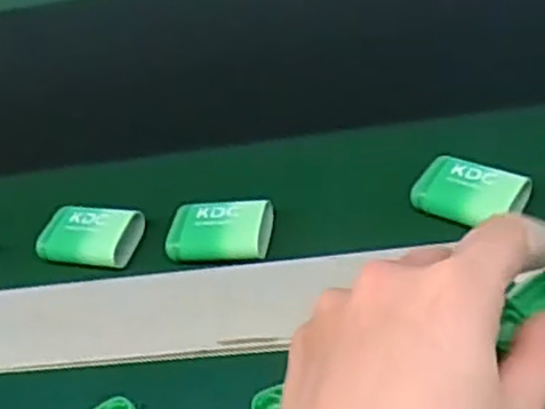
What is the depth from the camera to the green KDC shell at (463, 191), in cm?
39.1
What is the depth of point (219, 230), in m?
0.403
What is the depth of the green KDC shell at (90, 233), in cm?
43.0
